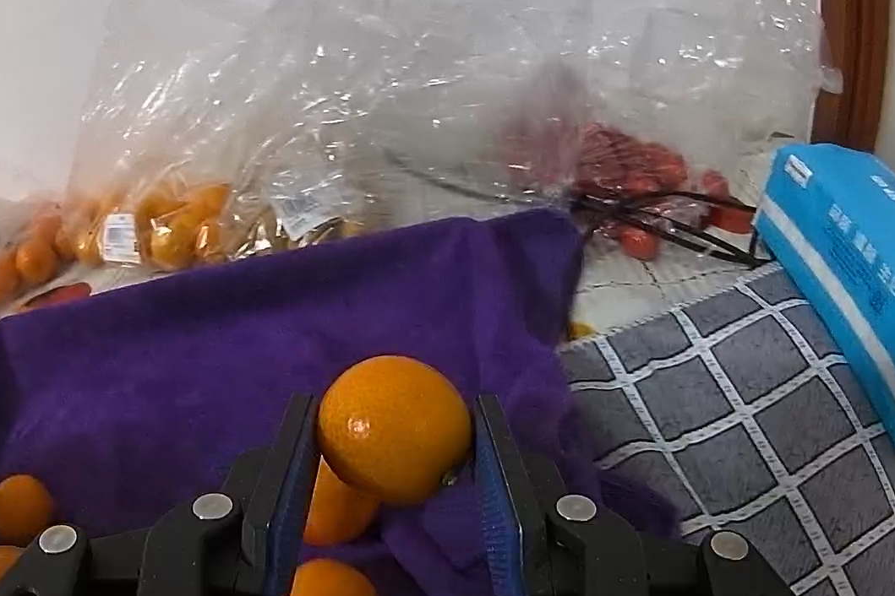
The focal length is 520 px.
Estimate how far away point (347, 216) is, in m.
0.314
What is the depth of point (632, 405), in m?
0.197
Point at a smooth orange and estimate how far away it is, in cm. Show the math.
Pixel: (391, 419)
Opposite edges: (343, 481), (442, 374)
Apparent size = sqrt((442 - 343)^2 + (481 - 374)^2) = 146 px
Real size: about 3.1 cm
Depth = focal length * real size / apparent size = 520 * 3.1 / 146 = 11.0 cm
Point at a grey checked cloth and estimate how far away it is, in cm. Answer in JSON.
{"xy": [795, 462], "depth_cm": 14.6}
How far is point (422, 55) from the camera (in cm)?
23.8
